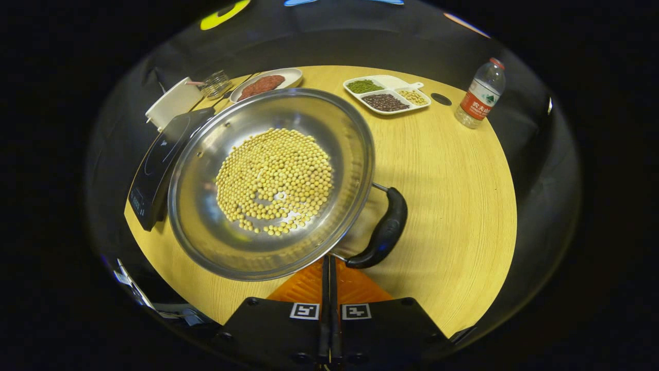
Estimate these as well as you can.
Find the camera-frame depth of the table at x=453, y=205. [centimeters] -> 18.2 cm or so.
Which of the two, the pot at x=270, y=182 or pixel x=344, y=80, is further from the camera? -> Pixel x=344, y=80 sits farther back.
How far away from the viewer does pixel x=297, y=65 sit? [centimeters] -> Around 44.7 cm.
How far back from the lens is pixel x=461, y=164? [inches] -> It's 8.2 in away.
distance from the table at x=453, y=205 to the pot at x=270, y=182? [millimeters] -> Around 254 mm.
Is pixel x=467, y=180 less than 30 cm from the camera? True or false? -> True.
